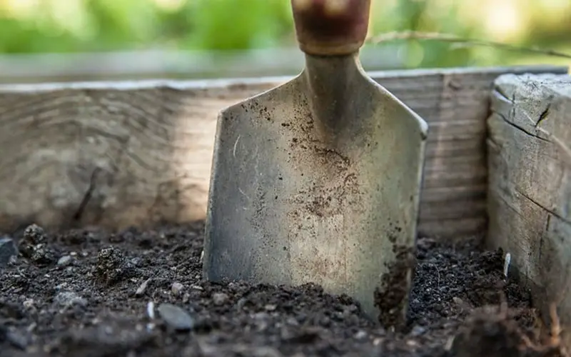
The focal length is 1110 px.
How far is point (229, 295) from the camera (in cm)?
42.4
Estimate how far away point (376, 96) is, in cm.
42.8
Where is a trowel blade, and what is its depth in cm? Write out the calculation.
Location: (317, 195)
Endpoints: (214, 150), (413, 240)
Size in the image = sqrt((413 - 214)^2 + (240 - 150)^2) = 218 px
Physical size: about 8.8 cm
Depth = focal length * physical size / size in the image = 1110 * 8.8 / 218 = 44.8 cm
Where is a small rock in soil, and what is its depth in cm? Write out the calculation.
Location: (175, 317)
Endpoints: (158, 306), (193, 327)
Size in the image = sqrt((193 - 158)^2 + (327 - 306)^2) = 41 px
Physical size: about 1.4 cm
Depth = focal length * physical size / size in the image = 1110 * 1.4 / 41 = 37.9 cm
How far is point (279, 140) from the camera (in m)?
0.453
